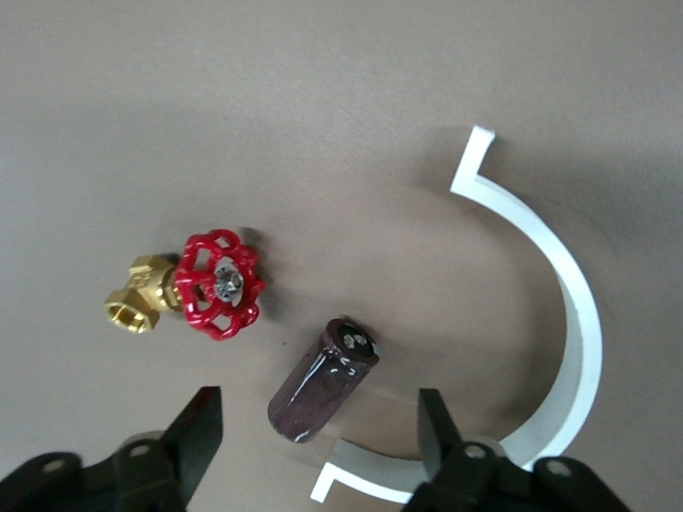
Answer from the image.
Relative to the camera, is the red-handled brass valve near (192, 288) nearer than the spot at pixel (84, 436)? yes
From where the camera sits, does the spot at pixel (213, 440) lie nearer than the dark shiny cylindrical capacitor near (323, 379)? yes
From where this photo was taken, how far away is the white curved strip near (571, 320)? approx. 6.8 in
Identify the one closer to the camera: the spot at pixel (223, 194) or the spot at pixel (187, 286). the spot at pixel (187, 286)
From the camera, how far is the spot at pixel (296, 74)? approx. 7.3 in
